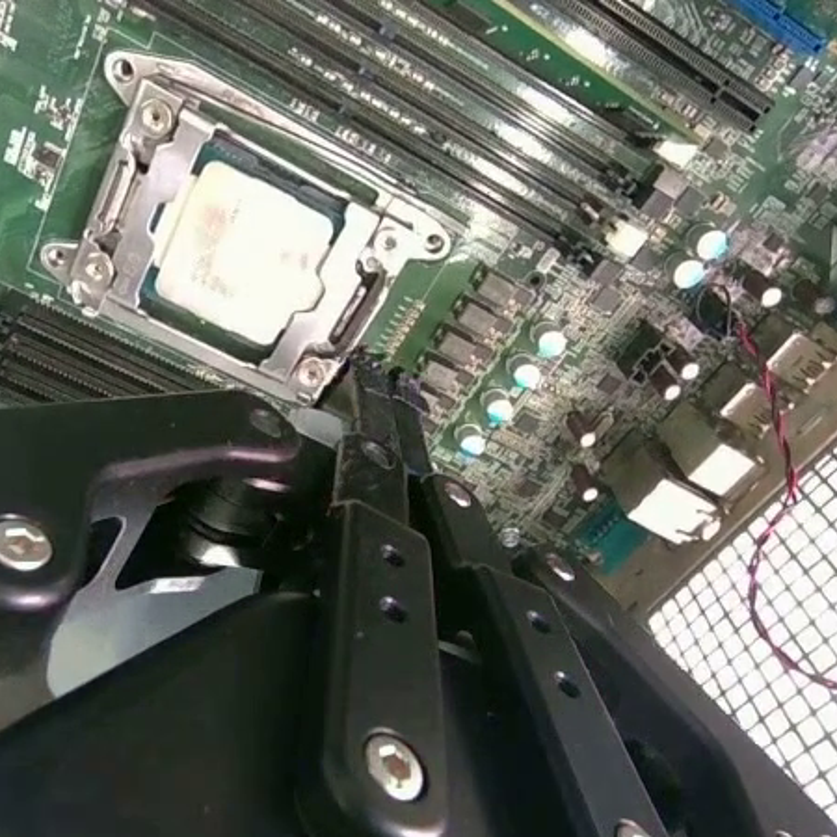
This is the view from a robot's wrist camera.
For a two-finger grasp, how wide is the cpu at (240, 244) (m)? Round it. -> Around 0.04 meters
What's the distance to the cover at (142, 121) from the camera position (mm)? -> Around 188 millimeters
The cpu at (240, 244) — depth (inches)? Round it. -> Around 8 inches
